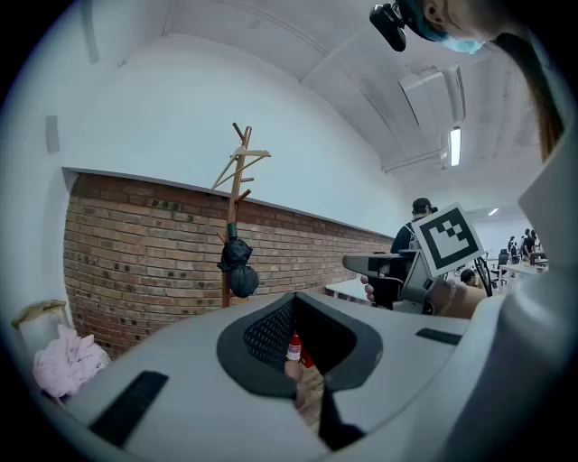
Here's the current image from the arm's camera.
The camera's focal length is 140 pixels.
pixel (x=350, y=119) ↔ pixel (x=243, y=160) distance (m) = 2.41
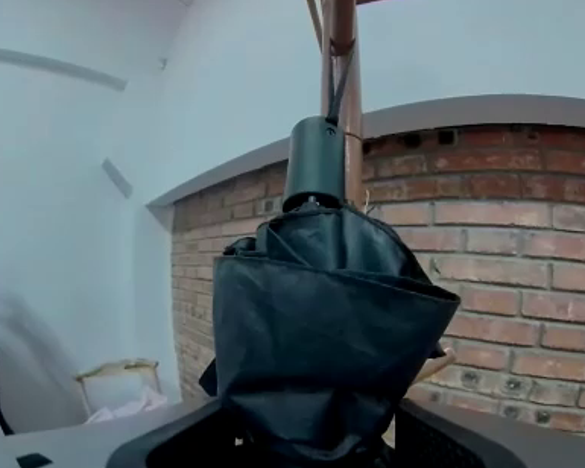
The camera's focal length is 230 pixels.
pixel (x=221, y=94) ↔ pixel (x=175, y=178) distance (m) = 0.36
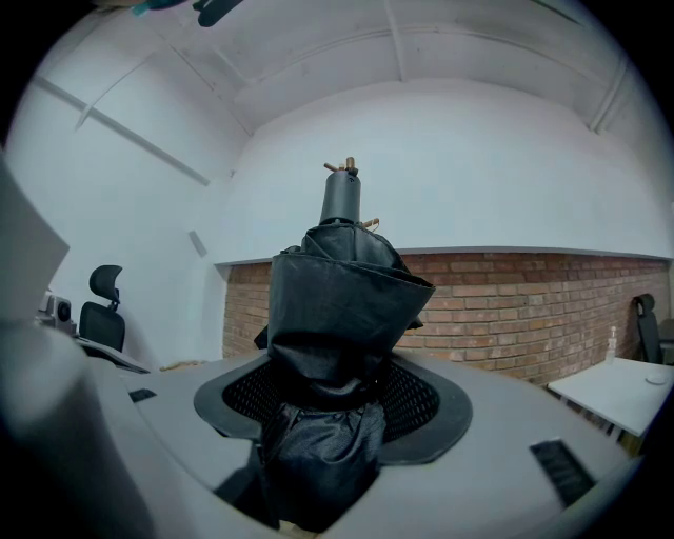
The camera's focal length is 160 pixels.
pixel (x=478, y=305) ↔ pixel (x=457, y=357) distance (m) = 0.25
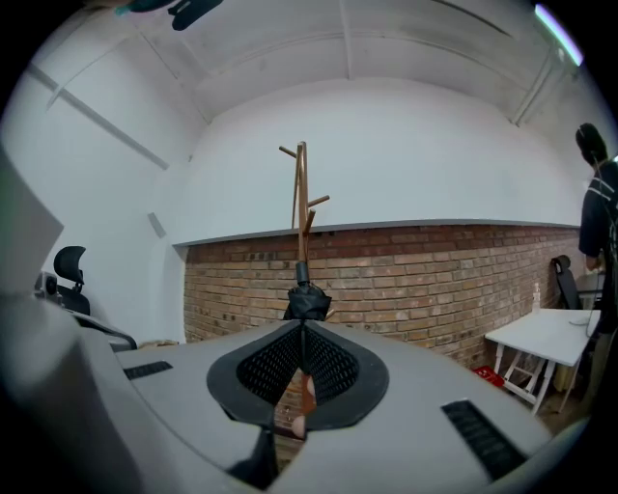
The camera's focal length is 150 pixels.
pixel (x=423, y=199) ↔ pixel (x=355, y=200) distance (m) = 0.36
